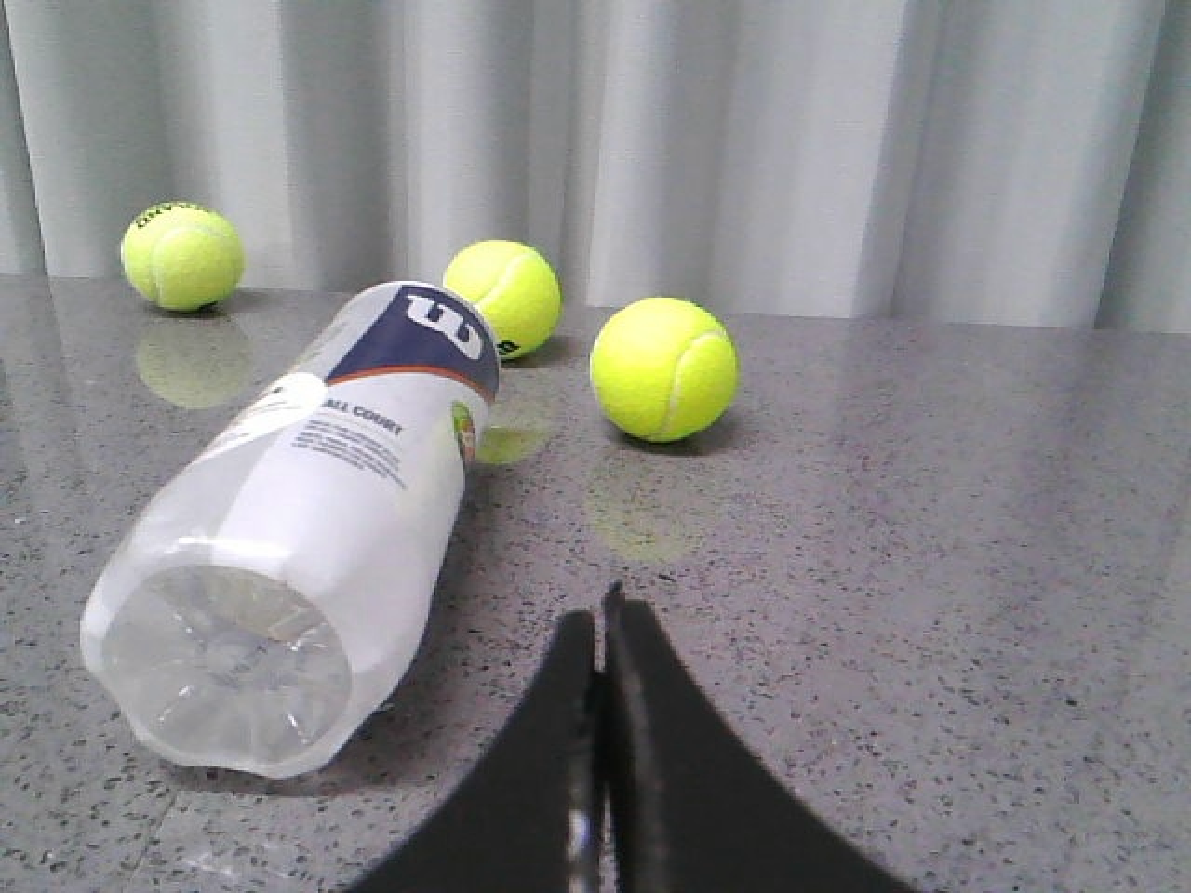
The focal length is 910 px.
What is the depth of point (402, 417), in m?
0.27
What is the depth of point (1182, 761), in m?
0.25
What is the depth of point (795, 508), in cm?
37.1
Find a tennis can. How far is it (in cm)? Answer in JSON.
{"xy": [307, 540], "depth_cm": 20.4}
